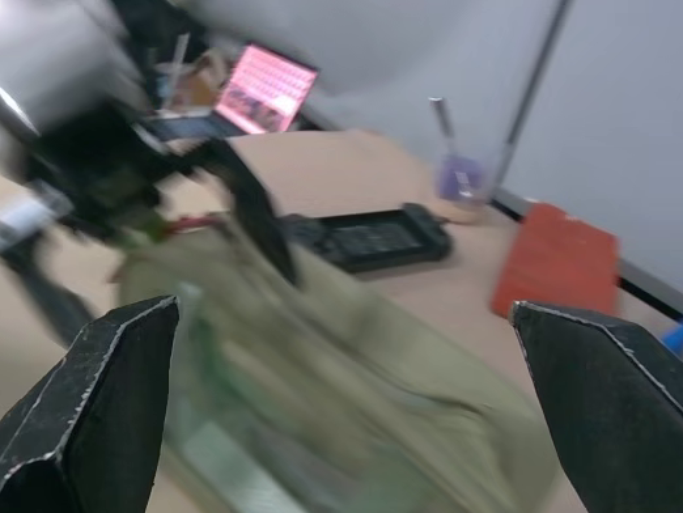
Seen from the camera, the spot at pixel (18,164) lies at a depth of 17.8 cm.
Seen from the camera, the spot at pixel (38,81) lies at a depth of 13.9 cm.
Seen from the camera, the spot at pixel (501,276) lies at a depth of 55.8 cm.
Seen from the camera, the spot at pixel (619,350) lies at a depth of 7.5 cm.
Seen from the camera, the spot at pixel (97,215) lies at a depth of 19.5 cm.
